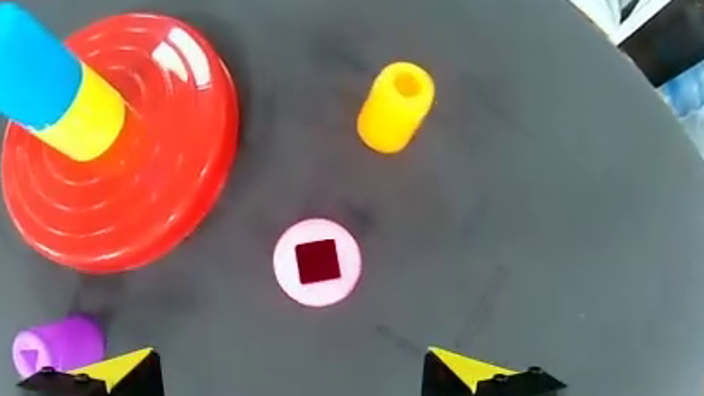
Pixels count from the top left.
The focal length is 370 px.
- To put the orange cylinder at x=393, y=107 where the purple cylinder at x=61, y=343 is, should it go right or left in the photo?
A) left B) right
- A
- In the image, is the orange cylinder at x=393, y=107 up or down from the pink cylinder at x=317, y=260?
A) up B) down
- A
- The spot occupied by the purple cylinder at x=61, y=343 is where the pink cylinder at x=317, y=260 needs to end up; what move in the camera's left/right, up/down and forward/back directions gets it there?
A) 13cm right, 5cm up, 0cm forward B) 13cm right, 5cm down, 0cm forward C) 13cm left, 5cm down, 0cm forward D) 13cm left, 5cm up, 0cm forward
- C
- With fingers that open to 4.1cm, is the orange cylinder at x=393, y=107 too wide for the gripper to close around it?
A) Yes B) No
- B
